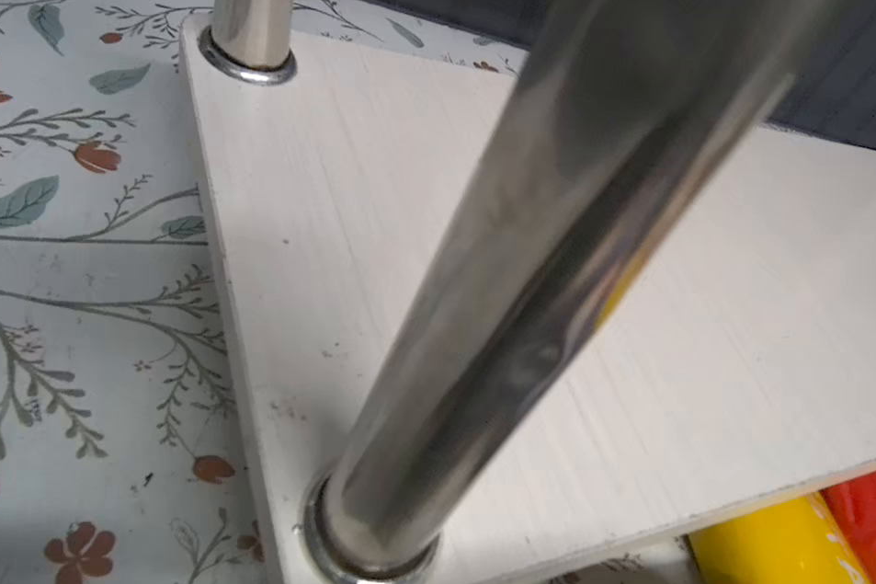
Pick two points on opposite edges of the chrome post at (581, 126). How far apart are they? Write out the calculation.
True size ≈ 2.2 cm
Edges: (518, 81), (687, 202)
Size in the image = √((687 − 518)² + (202 − 81)²) = 208 px
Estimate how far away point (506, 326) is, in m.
0.075
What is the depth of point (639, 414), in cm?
19.0
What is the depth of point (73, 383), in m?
0.190
